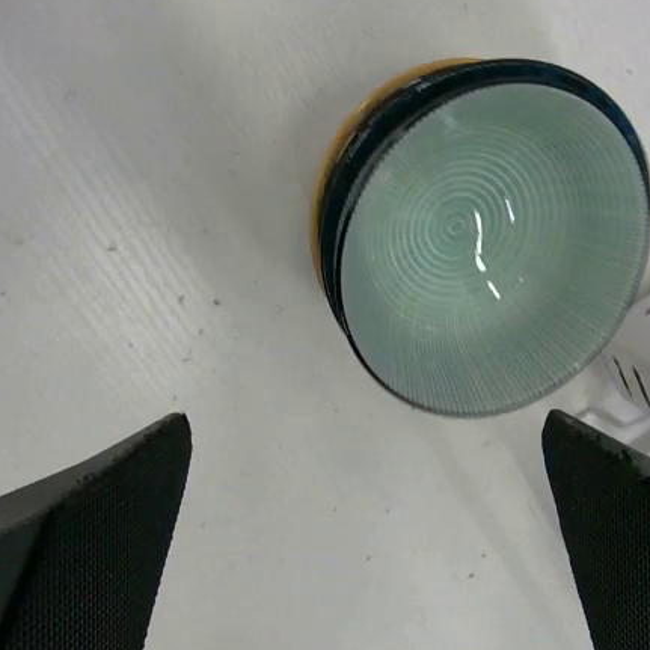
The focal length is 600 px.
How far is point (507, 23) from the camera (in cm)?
26.2
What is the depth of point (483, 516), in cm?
35.8
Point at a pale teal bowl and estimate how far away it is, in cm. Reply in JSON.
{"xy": [489, 239], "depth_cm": 24.4}
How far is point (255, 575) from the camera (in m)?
0.331
